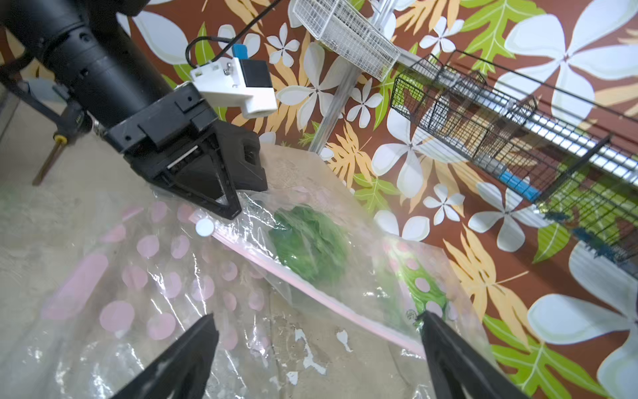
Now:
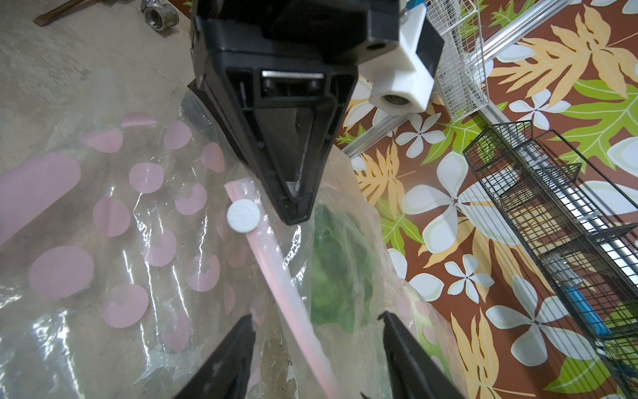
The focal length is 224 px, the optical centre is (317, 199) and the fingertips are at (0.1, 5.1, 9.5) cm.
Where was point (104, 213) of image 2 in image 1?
[129, 277]
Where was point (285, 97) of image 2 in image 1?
[188, 164]
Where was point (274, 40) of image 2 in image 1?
[163, 150]
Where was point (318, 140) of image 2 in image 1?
[219, 170]
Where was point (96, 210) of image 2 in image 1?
[124, 277]
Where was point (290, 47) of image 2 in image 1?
[172, 147]
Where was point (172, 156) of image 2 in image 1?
[160, 225]
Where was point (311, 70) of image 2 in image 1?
[189, 148]
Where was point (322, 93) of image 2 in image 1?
[203, 152]
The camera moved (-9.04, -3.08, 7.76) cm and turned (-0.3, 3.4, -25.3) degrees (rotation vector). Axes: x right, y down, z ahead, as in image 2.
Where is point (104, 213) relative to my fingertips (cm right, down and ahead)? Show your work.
Match in image 1: (129, 277)
Lens distortion: small, but non-square pixels can throw off triangulation
Depth by eye ≈ 17.8 cm
Right of the camera = (x − centre x) × depth / focal length = (104 − 317) × 17.8 / 224 = -16.9 cm
Down from the camera = (y − centre y) × depth / focal length = (213 − 199) × 17.8 / 224 = 1.1 cm
Offset = (right, down, depth) − fingertips = (-16.9, 1.1, 17.8) − (0.1, 5.1, 9.5) = (-17.0, -4.0, 8.3) cm
If I closed now, would that point be between the fingertips? no
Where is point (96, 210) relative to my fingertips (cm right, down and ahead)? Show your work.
Match in image 1: (124, 277)
Lens distortion: small, but non-square pixels can throw off triangulation
Depth by eye ≈ 17.4 cm
Right of the camera = (x − centre x) × depth / focal length = (96 − 317) × 17.4 / 224 = -17.2 cm
Down from the camera = (y − centre y) × depth / focal length = (210 − 199) × 17.4 / 224 = 0.9 cm
Offset = (right, down, depth) − fingertips = (-17.2, 0.9, 17.4) − (0.1, 5.1, 9.5) = (-17.3, -4.2, 7.9) cm
If I closed now, would that point be between the fingertips? no
